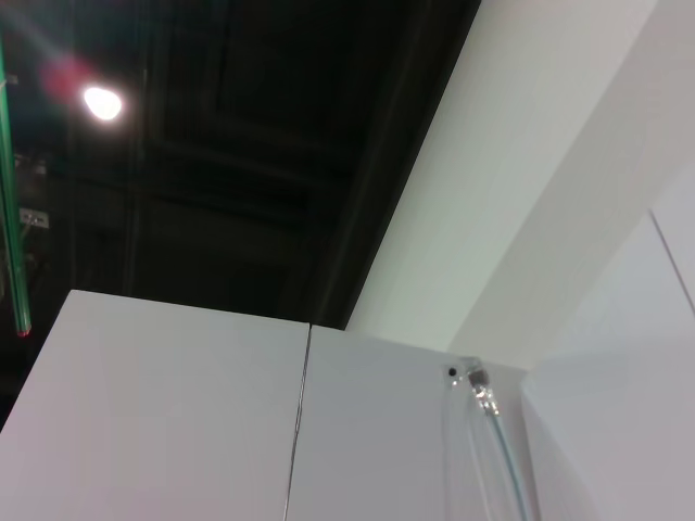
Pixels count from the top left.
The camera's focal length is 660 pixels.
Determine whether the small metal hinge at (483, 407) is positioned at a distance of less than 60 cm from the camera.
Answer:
no
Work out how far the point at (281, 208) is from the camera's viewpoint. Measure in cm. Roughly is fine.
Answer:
about 378 cm
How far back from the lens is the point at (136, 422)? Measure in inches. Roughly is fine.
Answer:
about 36 in
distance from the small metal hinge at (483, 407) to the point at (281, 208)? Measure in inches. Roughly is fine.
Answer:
about 113 in
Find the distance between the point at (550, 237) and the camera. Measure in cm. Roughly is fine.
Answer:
about 149 cm
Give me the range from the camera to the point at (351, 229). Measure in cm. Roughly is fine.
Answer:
about 364 cm
